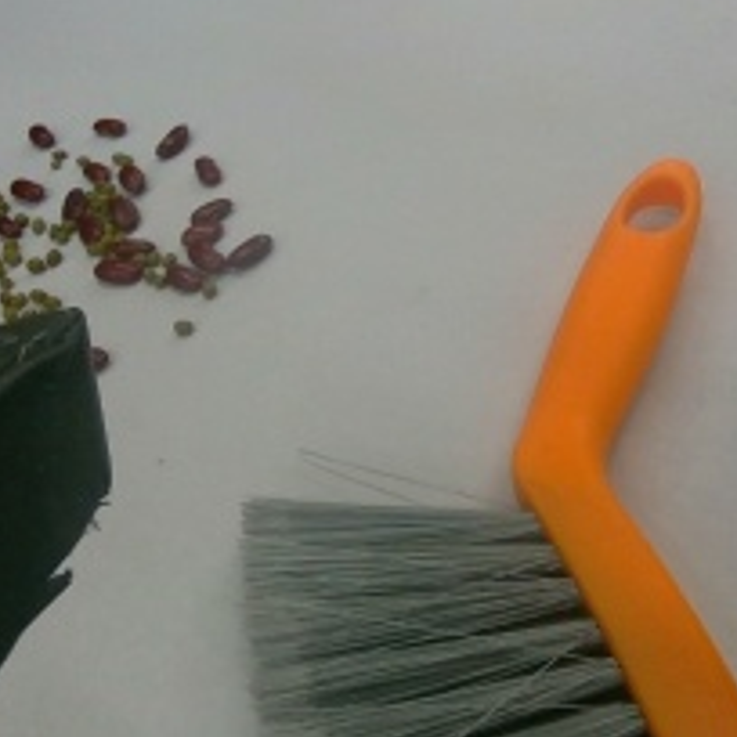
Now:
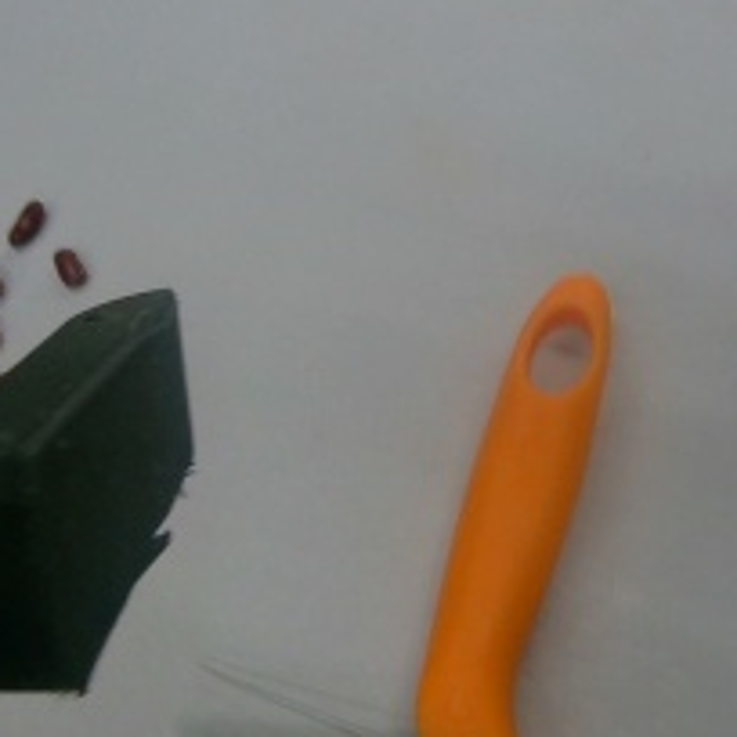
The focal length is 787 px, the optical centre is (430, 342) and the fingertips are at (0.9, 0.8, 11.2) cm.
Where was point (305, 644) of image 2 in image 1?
[401, 441]
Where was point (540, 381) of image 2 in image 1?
[637, 225]
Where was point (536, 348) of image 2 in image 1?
[632, 214]
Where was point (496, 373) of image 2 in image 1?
[596, 223]
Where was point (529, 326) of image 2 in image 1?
[627, 192]
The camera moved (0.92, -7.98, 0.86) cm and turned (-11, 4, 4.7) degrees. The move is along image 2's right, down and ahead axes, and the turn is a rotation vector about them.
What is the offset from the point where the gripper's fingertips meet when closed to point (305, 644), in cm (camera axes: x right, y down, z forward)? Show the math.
Match in image 1: (401, 441)
Lens distortion: small
With the camera's turn undone = (401, 441) rotated by (11, -4, -4.7) degrees = (348, 294)
Shift in y = 294 - 644 = -350 px
Pixels from centre = 294 - 342 = -48 px
Depth = (focal length · move down - pixels from centre · move ahead) / shift = (787 · (-7.98) - (-48) · 0.86) / (-350) = (-6280.26 - (-41.28)) / (-350) = -6238.98 / (-350) = 17.8 cm
Right of the camera = (x - centre x) · depth / focal length = (305 - 430) · 17.8 / 787 = -2.8 cm
Down from the camera = (y - centre y) · depth / focal length = (644 - 342) · 17.8 / 787 = 6.8 cm
Offset = (right, down, depth) - fingertips = (-2.8, 6.8, 17.8) - (0.9, 0.8, 11.2) = (-3.7, 6.0, 6.6) cm
Between the fingers? no
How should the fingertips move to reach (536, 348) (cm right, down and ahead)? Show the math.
Match in image 1: (632, 214)
Lens distortion: small
With the camera's turn undone = (632, 214) rotated by (11, -4, -4.7) degrees = (566, 40)
Shift in y = 40 - 348 = -308 px
Pixels from centre = 40 - 342 = -302 px
Depth = (focal length · move down - pixels from centre · move ahead) / shift = (787 · (-7.98) - (-302) · 0.86) / (-308) = (-6280.26 - (-259.72)) / (-308) = -6020.54 / (-308) = 19.5 cm
Right of the camera = (x - centre x) · depth / focal length = (536 - 430) · 19.5 / 787 = 2.6 cm
Down from the camera = (y - centre y) · depth / focal length = (348 - 342) · 19.5 / 787 = 0.1 cm
Offset = (right, down, depth) - fingertips = (2.6, 0.1, 19.5) - (0.9, 0.8, 11.2) = (1.7, -0.7, 8.3) cm
Between the fingers? no
